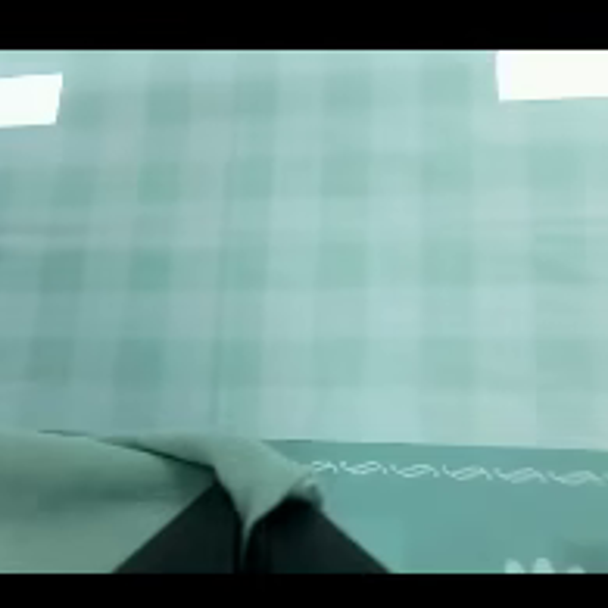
The camera sees the point at [219, 85] at a depth of 63.4 centimeters.
The camera sees the point at [357, 144] at a depth of 59.7 centimeters.
The straight-line distance between the point at [10, 182] and the point at [347, 151] is 29.5 centimeters.
The distance between the camera and the point at [263, 163] comes out to 60.8 centimeters.
The point at [63, 422] sits 54.9 centimeters from the camera.
Of the point at [597, 410] and the point at [10, 182], the camera is closer to the point at [597, 410].
From the lens, the point at [347, 151] is about 59.8 centimeters away.
